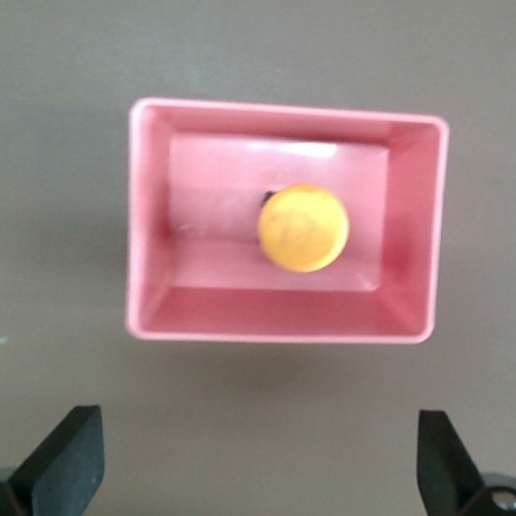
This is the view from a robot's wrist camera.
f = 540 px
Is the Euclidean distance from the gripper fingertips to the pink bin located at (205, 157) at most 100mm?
no
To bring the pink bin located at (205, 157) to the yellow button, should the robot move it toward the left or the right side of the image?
right
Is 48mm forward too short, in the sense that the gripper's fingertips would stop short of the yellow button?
yes
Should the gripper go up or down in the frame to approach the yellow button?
up
